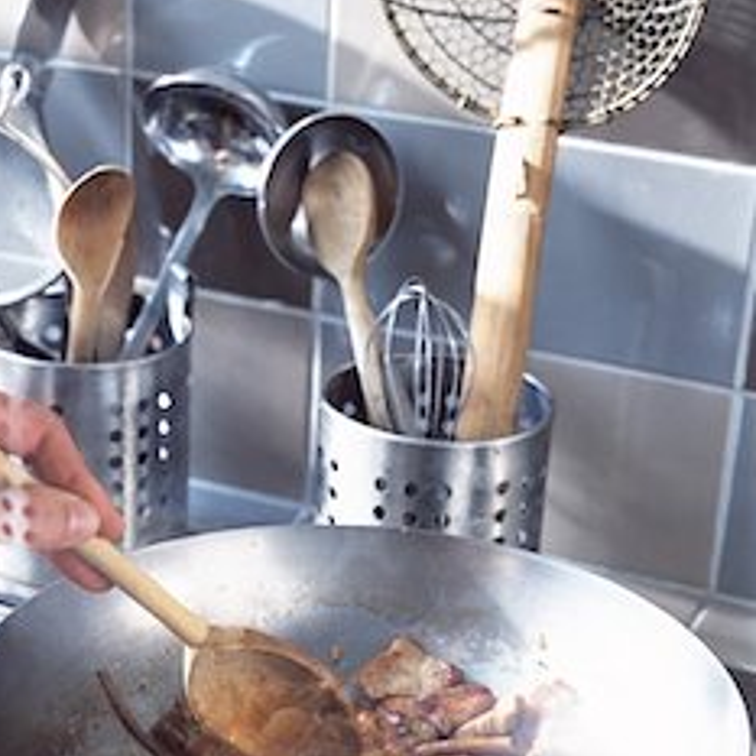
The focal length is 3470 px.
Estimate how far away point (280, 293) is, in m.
1.86
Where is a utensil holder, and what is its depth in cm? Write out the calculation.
Position in the image: (105, 420)
Endpoints: (60, 293), (124, 546)
Size in pixels = sqrt((124 - 60)**2 + (546 - 293)**2) = 261 px
Actual size ~ 13.4 cm
Distance from the camera = focal length * actual size / size in pixels = 3470 * 13.4 / 261 = 178.2 cm
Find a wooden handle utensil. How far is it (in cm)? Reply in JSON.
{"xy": [517, 209], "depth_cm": 170.2}
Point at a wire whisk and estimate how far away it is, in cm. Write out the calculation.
Position in the image: (423, 361)
Endpoints: (416, 277), (429, 436)
Size in pixels = sqrt((429 - 416)**2 + (436 - 277)**2) = 160 px
Actual size ~ 8.1 cm
Distance from the camera = focal length * actual size / size in pixels = 3470 * 8.1 / 160 = 175.7 cm
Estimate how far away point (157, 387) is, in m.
1.78
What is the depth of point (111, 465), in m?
1.78
